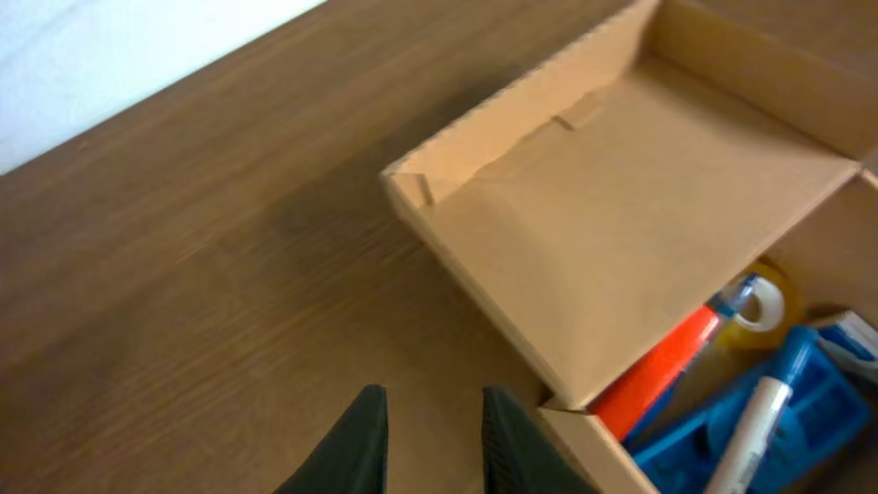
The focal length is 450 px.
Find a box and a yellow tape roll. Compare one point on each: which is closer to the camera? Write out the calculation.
Box: pixel (638, 172), depth ≈ 24.3 cm
Yellow tape roll: pixel (757, 334), depth ≈ 28.2 cm
Compare the depths: 24.3 < 28.2
Closer to the camera: box
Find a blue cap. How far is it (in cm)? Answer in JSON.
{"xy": [790, 358], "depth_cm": 25.2}
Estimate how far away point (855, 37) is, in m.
0.36
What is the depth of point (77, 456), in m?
0.29
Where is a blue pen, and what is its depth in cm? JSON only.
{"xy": [760, 417], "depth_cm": 24.3}
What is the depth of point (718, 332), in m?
0.29
